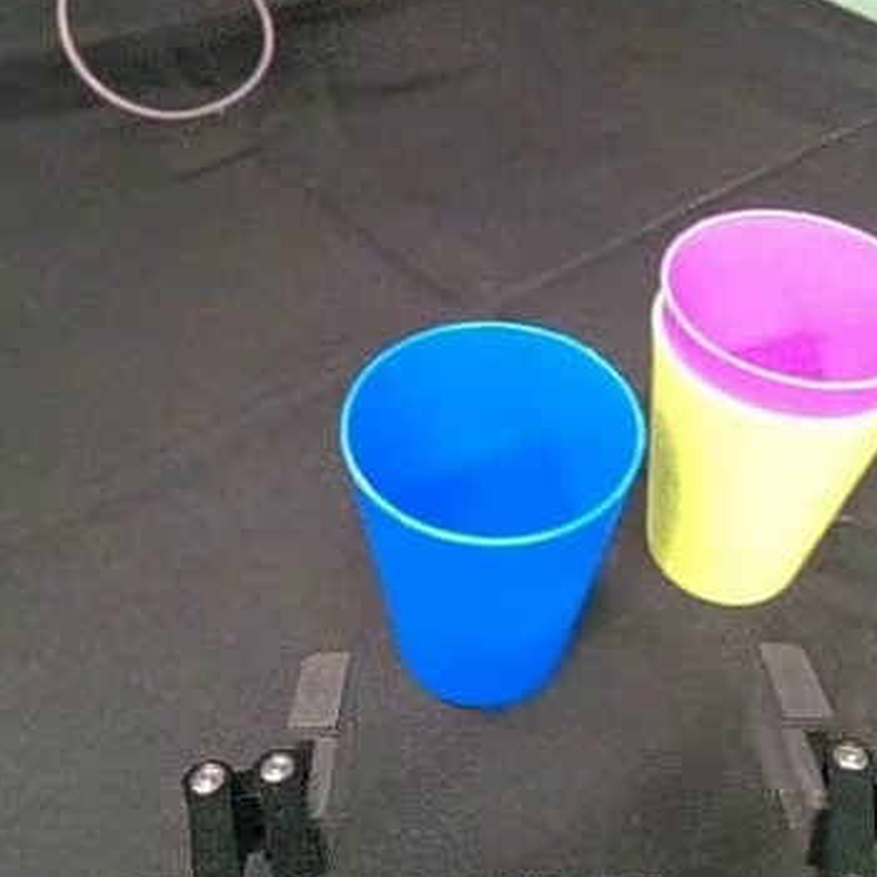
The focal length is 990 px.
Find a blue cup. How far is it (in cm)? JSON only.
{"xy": [487, 502], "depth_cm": 26.6}
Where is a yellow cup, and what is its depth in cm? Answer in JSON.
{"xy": [757, 484], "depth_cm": 22.8}
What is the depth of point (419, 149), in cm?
44.2
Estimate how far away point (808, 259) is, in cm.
25.1
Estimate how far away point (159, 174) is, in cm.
42.1
